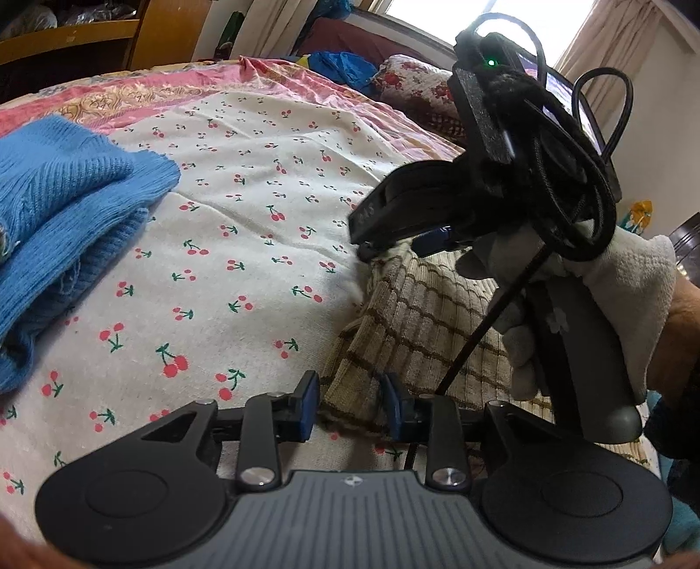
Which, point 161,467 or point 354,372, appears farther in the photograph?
point 354,372

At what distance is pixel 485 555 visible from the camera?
0.124 feet

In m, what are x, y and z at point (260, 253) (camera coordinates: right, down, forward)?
(-0.063, -0.034, 0.214)

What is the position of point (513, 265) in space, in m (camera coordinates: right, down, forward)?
(0.070, -0.016, 0.129)

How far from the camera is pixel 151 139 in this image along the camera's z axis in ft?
0.893

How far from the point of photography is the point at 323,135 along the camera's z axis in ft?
1.331

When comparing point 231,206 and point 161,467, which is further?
point 231,206

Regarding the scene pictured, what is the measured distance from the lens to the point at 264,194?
0.264 metres

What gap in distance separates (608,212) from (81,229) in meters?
0.232

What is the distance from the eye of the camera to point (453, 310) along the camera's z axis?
229 millimetres

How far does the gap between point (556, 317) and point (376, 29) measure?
2.427 m

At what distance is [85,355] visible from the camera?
118 millimetres

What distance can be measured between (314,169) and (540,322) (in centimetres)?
29.5

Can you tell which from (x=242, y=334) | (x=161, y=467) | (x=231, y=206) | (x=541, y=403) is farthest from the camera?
(x=231, y=206)

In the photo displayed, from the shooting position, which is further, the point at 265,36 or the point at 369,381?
the point at 265,36

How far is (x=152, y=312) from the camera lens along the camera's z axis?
14.8 cm

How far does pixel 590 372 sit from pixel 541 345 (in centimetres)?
3.0

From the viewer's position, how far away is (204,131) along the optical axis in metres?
0.327

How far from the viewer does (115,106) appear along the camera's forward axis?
292 mm

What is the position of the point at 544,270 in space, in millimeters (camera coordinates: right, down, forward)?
(80, -14, 120)

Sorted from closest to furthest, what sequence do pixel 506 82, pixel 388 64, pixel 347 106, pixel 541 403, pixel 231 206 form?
pixel 506 82, pixel 541 403, pixel 231 206, pixel 347 106, pixel 388 64

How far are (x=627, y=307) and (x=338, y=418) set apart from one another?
13.7 cm

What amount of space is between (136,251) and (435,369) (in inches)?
7.76
